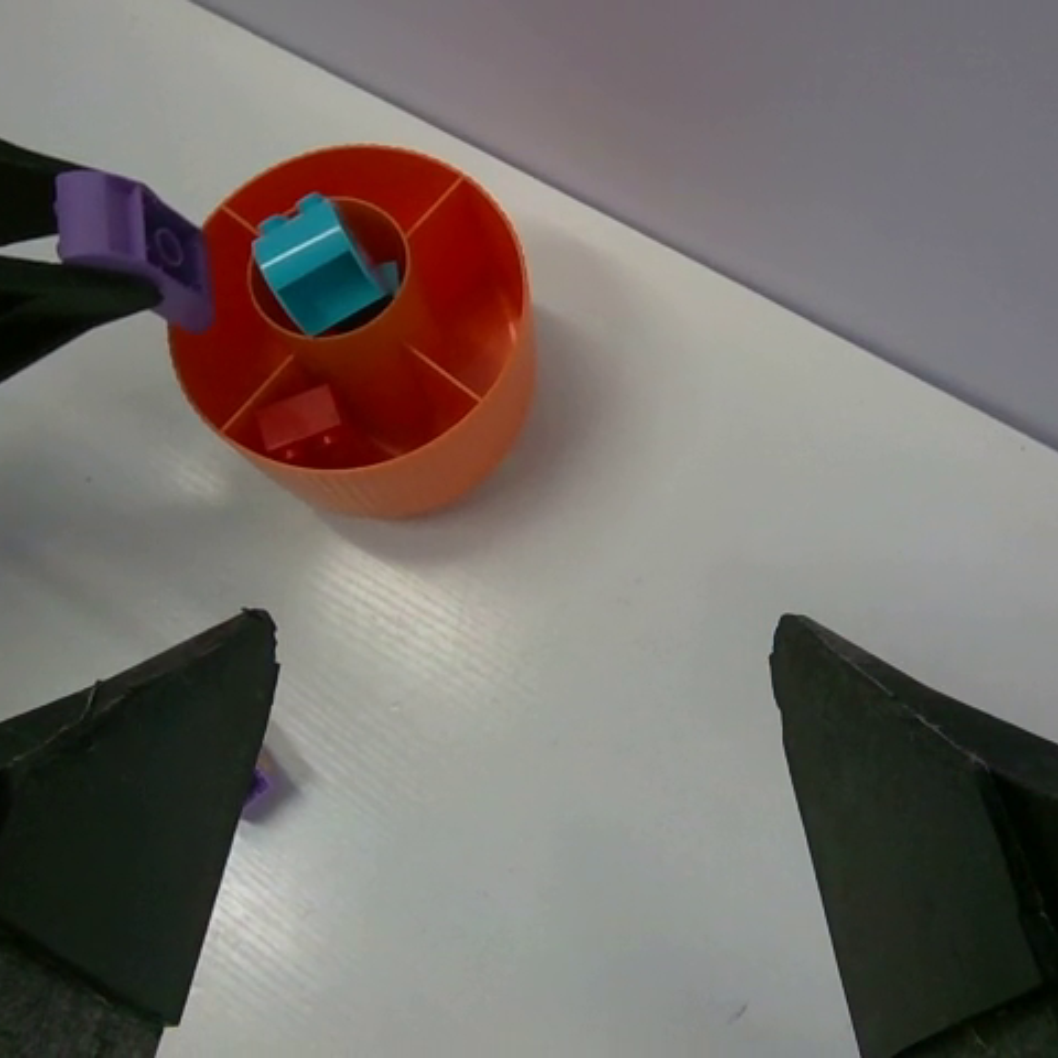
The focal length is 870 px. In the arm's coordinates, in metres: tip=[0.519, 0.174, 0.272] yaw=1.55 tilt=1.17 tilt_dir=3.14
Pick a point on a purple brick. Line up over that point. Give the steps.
Purple brick: pixel (137, 234)
Spot straight below the gripper: (572, 728)
Offset right in the image ~ -0.139 m
Offset up in the image ~ 0.149 m
Image right, in the arm's axes = (cos(yaw), sin(yaw)) = (cos(1.55), sin(1.55)) = (0.021, 1.000)
Image up, in the arm's axes = (-sin(yaw), cos(yaw)) = (-1.000, 0.021)
Move = offset right * image right + offset up * image up = -0.139 * (0.021, 1.000) + 0.149 * (-1.000, 0.021) = (-0.152, -0.136) m
New position = tip + move = (0.519, 0.174) + (-0.152, -0.136) = (0.367, 0.038) m
Distance to move = sqrt((-0.152)**2 + (-0.136)**2) = 0.204 m
Lined up to begin with (within 0.02 m)? 0.204 >= 0.02, so no
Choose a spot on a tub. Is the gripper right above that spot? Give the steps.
Tub: pixel (457, 419)
Spot straight below the gripper: (572, 728)
Offset right in the image ~ -0.047 m
Offset up in the image ~ 0.123 m
Image right, in the arm's axes = (cos(yaw), sin(yaw)) = (cos(1.55), sin(1.55)) = (0.021, 1.000)
Image up, in the arm's axes = (-sin(yaw), cos(yaw)) = (-1.000, 0.021)
Move = offset right * image right + offset up * image up = -0.047 * (0.021, 1.000) + 0.123 * (-1.000, 0.021) = (-0.124, -0.044) m
New position = tip + move = (0.519, 0.174) + (-0.124, -0.044) = (0.395, 0.130) m
Distance to move = sqrt((-0.124)**2 + (-0.044)**2) = 0.132 m
Lined up (within 0.02 m)? 0.132 >= 0.02, so no
